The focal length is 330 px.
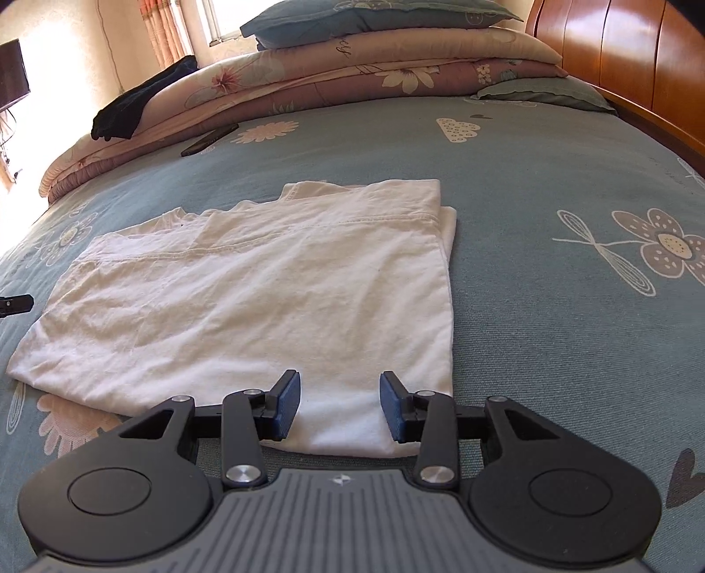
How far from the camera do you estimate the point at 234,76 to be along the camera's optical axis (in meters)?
0.679

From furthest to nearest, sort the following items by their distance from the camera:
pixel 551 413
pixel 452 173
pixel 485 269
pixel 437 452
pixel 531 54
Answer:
pixel 531 54
pixel 452 173
pixel 485 269
pixel 551 413
pixel 437 452

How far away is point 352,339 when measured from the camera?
195 mm

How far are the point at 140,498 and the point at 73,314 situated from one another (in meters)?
0.352

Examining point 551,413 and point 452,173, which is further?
point 452,173

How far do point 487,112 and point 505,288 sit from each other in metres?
0.508

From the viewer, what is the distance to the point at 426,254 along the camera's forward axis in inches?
8.96

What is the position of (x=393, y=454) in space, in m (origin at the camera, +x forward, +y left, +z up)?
(0.141, -0.024, -0.071)

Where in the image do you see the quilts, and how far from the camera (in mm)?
[352,74], 677 mm

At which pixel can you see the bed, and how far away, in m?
[550,211], 0.264 m

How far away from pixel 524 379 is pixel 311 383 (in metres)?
0.122

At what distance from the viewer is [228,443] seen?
67 mm

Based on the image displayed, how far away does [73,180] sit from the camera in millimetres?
877

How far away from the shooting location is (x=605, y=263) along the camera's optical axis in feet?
0.677

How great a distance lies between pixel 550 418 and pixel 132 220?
554 mm

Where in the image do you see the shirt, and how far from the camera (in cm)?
(264, 300), 22.9 cm

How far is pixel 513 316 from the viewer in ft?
0.627

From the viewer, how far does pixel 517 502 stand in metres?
0.045

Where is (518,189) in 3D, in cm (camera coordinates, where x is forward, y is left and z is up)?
(30.0, -18.9, 12.1)

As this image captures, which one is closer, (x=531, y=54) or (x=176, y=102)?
(x=531, y=54)
